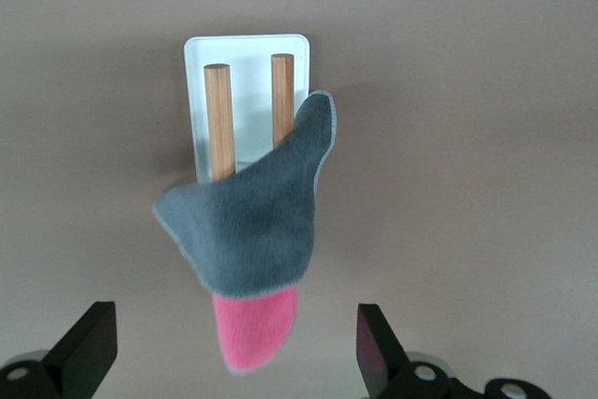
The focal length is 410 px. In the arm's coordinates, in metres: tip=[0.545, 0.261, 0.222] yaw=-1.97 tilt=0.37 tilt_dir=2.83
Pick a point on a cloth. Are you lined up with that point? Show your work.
Cloth: at (250, 226)
Going straight down, the gripper lands at: (241, 188)
Error right in the image ≈ 0.005 m
Error up in the image ≈ -0.029 m
Image right, in the arm's axes = (cos(yaw), sin(yaw)) = (cos(-1.97), sin(-1.97)) = (-0.389, -0.921)
Image up, in the arm's axes = (-sin(yaw), cos(yaw)) = (0.921, -0.389)
Move = error right * image right + error up * image up = 0.005 * (-0.389, -0.921) + (-0.029) * (0.921, -0.389) = (-0.029, 0.007) m
Goal = tip + move = (0.545, 0.261) + (-0.029, 0.007) = (0.516, 0.268) m
Distance to move = sqrt((-0.029)^2 + 0.007^2) = 0.030 m
Lined up (within 0.02 m)? 0.030 >= 0.02, so no
